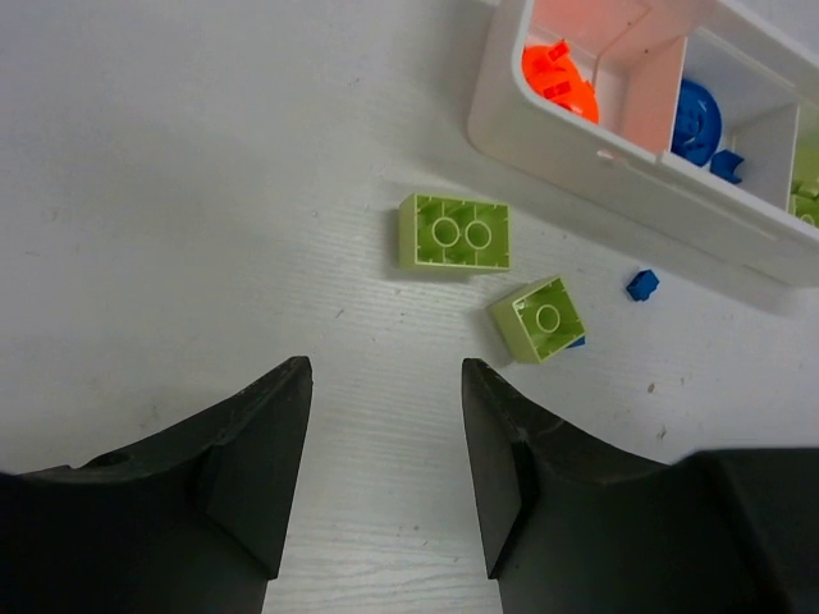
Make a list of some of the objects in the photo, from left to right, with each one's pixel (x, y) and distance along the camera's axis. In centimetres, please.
- green toy block: [440, 233], 22.3 cm
- green toy block: [539, 320], 24.1 cm
- orange plastic part: [550, 72], 24.6 cm
- white divided storage box: [636, 54], 27.1 cm
- small blue plastic piece: [644, 284], 27.4 cm
- blue round plastic part: [699, 124], 28.2 cm
- small blue plastic piece: [724, 163], 30.1 cm

